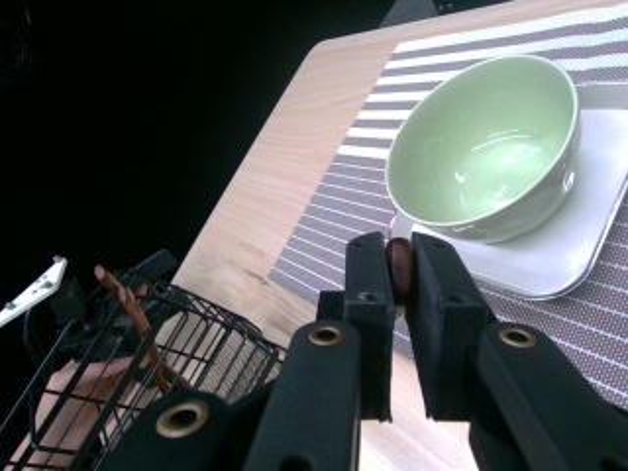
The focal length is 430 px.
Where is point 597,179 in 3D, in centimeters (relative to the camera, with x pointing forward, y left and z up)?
(24.9, -17.6, 3.5)

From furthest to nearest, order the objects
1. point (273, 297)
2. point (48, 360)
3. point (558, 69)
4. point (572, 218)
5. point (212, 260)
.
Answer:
point (212, 260) → point (273, 297) → point (48, 360) → point (572, 218) → point (558, 69)

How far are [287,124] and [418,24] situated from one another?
0.692ft

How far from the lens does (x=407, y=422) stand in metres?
0.27

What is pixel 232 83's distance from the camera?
124.3 cm

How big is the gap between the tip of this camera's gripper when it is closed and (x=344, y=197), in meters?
0.32

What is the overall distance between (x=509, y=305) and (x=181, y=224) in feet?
3.66

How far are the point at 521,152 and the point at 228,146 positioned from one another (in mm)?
1086

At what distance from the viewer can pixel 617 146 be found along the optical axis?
250 millimetres

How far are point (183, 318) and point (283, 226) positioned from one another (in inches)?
6.87

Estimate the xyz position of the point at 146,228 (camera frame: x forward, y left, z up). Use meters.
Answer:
(1.197, 0.450, 0.019)

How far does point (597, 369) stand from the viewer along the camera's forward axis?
208 mm

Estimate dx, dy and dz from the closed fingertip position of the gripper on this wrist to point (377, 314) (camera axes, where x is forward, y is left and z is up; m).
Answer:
(-0.037, 0.008, -0.007)

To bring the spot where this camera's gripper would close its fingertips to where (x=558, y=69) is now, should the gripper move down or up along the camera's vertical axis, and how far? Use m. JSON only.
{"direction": "up", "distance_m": 0.100}

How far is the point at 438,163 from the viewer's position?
304 mm

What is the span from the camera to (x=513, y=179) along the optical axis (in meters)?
0.28

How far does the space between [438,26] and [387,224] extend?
243mm

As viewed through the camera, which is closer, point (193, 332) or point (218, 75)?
point (193, 332)

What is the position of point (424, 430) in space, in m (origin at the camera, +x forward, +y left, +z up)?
(0.259, -0.069, -0.121)

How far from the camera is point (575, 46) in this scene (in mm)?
309

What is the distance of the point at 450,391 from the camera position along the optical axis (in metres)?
0.07

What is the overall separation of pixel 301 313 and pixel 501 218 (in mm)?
217

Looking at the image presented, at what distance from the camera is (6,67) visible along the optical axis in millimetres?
947

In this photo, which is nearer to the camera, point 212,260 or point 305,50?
point 212,260

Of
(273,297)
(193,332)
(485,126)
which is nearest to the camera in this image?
(485,126)

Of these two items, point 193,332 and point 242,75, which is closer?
point 193,332

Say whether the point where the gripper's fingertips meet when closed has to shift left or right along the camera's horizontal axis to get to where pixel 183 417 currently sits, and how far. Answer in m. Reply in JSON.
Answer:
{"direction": "left", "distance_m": 0.037}
